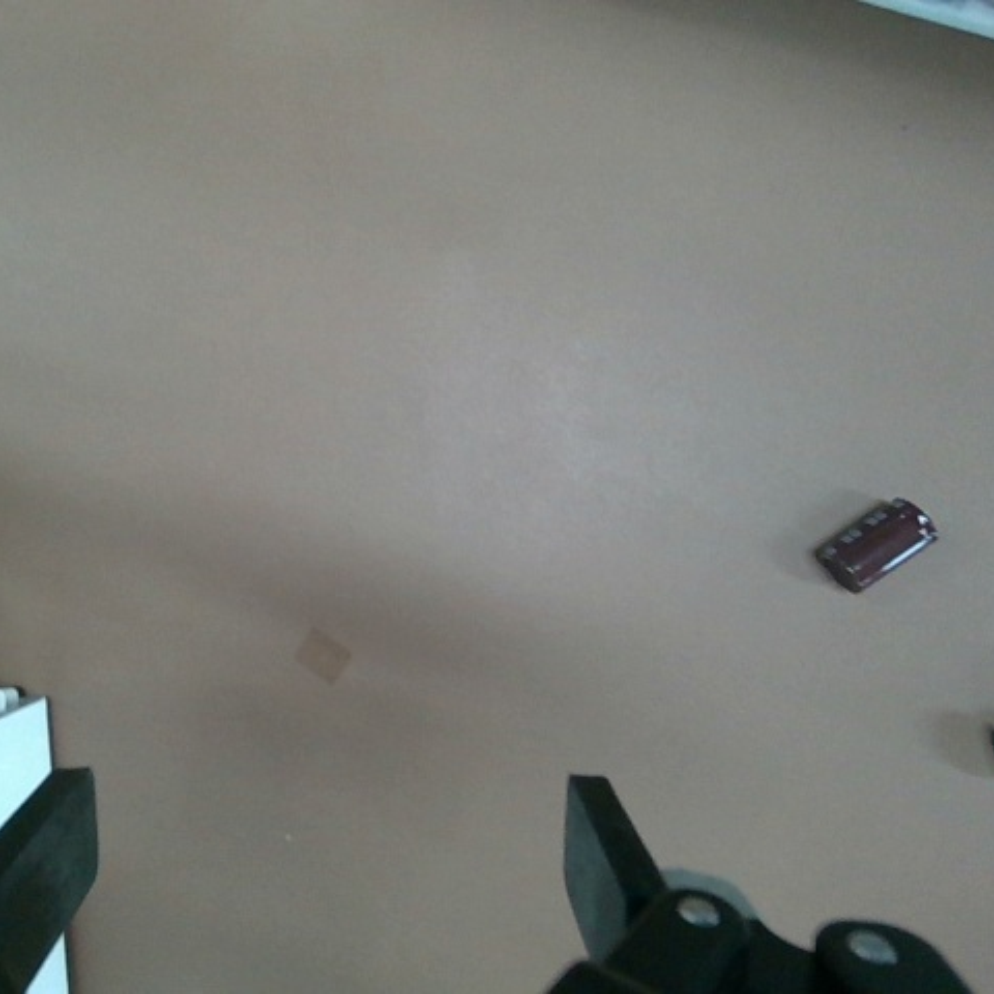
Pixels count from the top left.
Q: Do you need to move left to be aligned with the maroon cylinder?
A: no
Q: How far is the maroon cylinder beyond where the jaws currently end, along the gripper axis?
A: 266 mm
